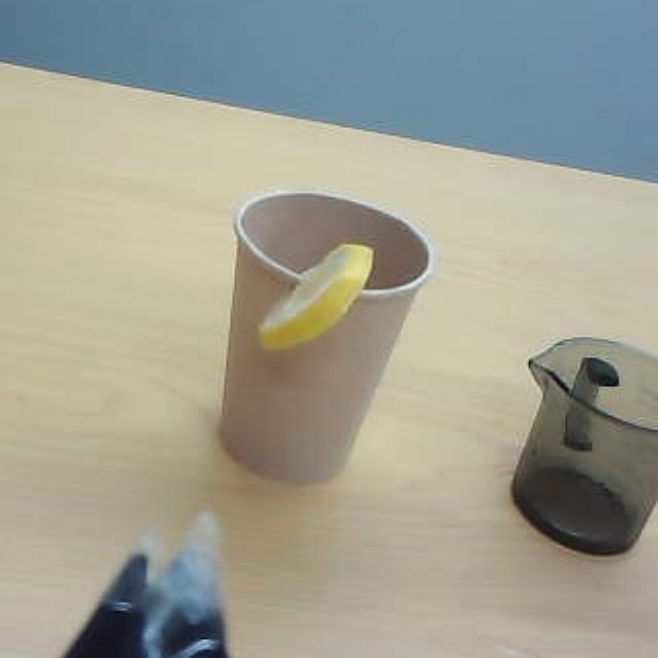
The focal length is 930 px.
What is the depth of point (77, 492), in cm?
33.2
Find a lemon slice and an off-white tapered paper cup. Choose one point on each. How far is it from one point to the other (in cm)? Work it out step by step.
Lemon slice: pixel (327, 288), depth ≈ 28.7 cm
Off-white tapered paper cup: pixel (297, 401), depth ≈ 33.7 cm
Offset across the image ≈ 4.5 cm
Depth offset = 33.7 - 28.7 = 5.0 cm
Total distance = √(offset across the image² + depth offset²) = √(4.5² + 5.0²) = 6.7 cm
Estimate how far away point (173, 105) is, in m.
0.70
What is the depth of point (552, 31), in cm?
69.5
